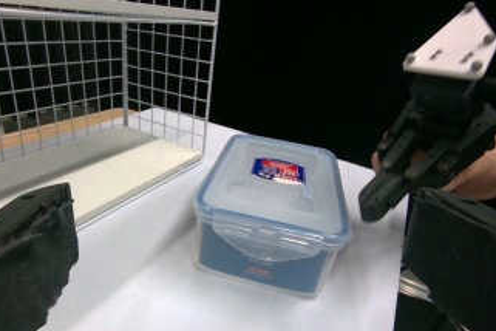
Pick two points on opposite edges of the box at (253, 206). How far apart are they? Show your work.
Actual span ~ 12.1 cm
Opposite edges: (198, 192), (349, 233)
Span in pixels = sqrt((349 - 198)**2 + (233 - 192)**2) = 156 px
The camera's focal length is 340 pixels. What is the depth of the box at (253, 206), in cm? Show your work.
Distance from the camera = focal length * actual span / span in pixels = 340 * 12.1 / 156 = 26.4 cm
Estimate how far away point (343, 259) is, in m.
0.327
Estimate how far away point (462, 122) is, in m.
0.264
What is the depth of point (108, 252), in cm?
30.0
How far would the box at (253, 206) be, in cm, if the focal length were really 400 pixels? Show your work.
Distance from the camera = focal length * actual span / span in pixels = 400 * 12.1 / 156 = 31.0 cm
